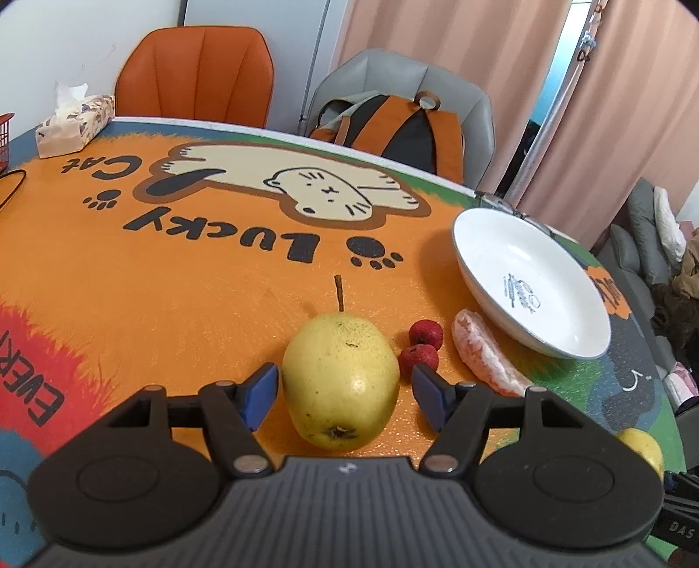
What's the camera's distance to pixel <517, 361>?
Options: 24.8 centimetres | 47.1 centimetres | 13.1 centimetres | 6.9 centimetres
24.8 centimetres

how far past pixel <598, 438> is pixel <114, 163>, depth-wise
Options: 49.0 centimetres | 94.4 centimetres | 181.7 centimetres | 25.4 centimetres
25.4 centimetres

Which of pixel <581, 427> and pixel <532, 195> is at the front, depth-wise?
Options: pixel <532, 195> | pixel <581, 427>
pixel <581, 427>

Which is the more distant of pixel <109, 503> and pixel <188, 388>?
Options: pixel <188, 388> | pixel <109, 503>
pixel <188, 388>

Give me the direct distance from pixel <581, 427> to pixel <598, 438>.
1.2 centimetres

